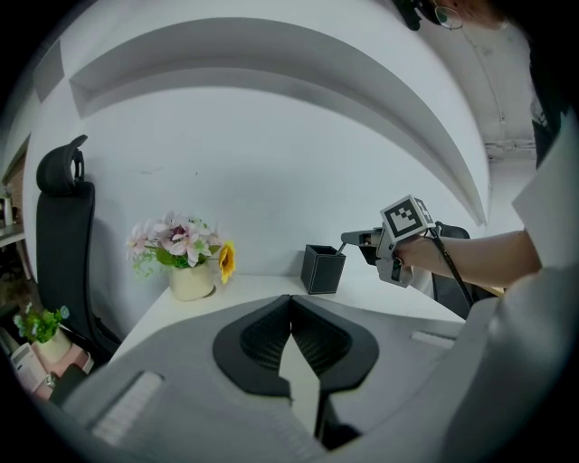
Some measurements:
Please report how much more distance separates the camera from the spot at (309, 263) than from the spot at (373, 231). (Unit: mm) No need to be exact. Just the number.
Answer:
118
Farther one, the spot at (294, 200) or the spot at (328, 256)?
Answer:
spot at (294, 200)
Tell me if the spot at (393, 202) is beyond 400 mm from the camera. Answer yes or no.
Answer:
Yes
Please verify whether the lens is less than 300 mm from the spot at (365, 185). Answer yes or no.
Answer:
No
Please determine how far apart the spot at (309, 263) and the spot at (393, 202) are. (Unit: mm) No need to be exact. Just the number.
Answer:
446
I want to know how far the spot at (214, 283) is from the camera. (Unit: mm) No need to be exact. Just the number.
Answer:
326
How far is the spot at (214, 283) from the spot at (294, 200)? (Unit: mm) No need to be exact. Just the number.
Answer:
321
